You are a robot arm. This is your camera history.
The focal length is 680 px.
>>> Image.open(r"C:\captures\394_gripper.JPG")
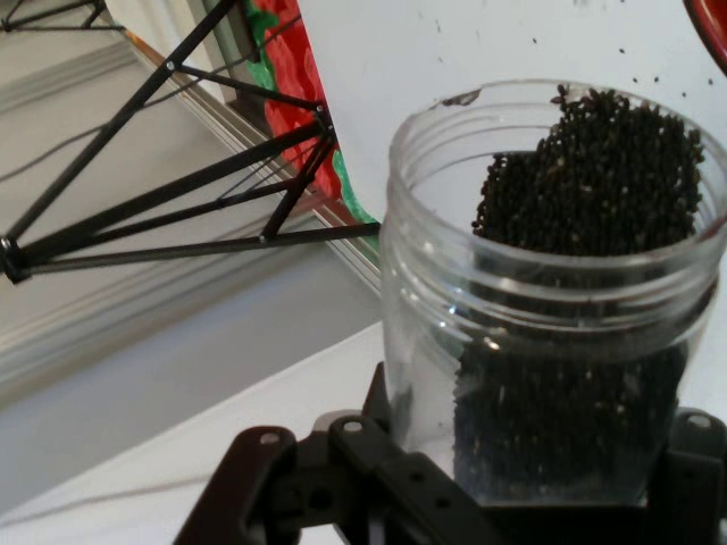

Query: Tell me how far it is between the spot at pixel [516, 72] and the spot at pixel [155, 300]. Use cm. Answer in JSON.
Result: {"estimate_cm": 76.3}
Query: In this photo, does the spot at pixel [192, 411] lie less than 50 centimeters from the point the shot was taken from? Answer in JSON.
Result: {"estimate": false}
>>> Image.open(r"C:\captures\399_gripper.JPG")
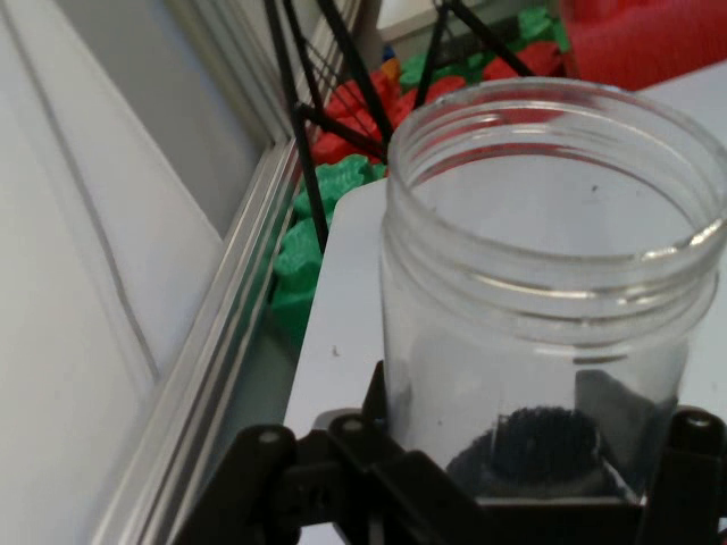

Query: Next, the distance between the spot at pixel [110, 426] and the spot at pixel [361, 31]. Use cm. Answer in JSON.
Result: {"estimate_cm": 117.1}
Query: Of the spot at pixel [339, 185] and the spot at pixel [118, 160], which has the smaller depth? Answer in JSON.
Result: {"estimate": "spot at pixel [118, 160]"}
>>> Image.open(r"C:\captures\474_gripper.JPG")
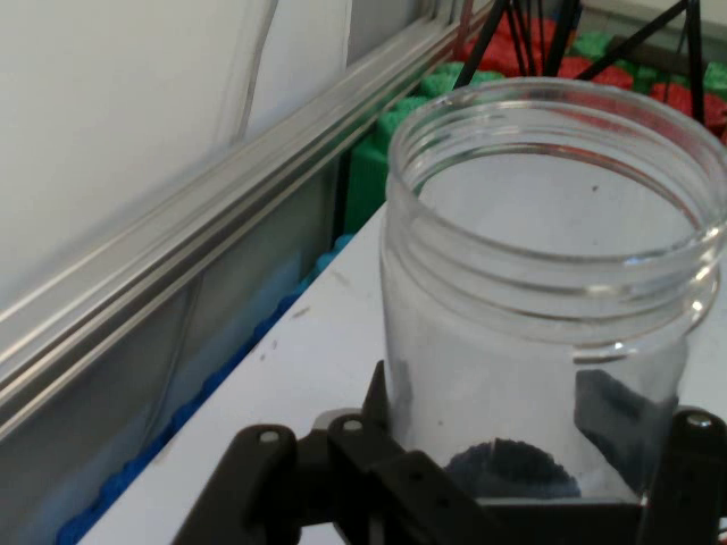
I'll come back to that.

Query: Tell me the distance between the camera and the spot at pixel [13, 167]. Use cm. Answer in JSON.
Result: {"estimate_cm": 51.8}
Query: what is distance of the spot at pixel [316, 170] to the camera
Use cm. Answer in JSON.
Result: {"estimate_cm": 78.8}
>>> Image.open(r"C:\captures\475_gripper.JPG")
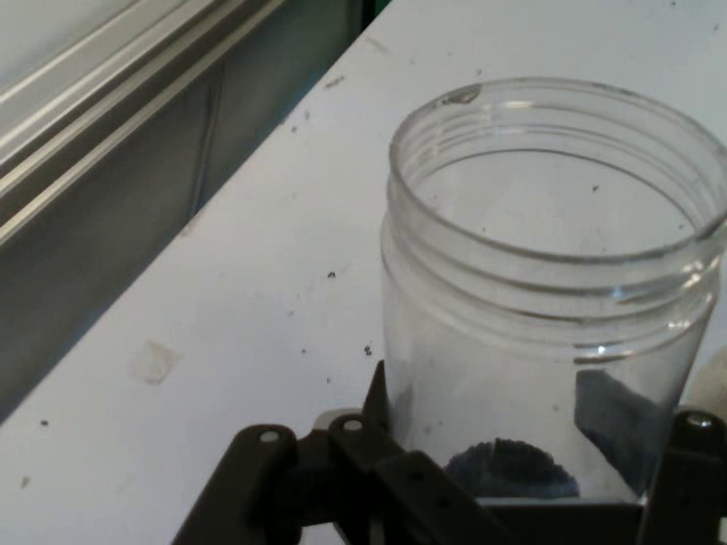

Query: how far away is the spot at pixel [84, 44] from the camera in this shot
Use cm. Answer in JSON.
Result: {"estimate_cm": 48.9}
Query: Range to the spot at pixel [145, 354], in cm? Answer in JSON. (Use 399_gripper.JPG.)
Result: {"estimate_cm": 76.5}
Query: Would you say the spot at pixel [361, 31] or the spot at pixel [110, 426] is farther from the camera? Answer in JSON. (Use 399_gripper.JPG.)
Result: {"estimate": "spot at pixel [361, 31]"}
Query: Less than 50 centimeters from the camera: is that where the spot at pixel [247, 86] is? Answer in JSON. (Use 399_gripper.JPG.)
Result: {"estimate": false}
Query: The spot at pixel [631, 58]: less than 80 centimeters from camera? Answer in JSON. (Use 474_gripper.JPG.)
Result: {"estimate": false}
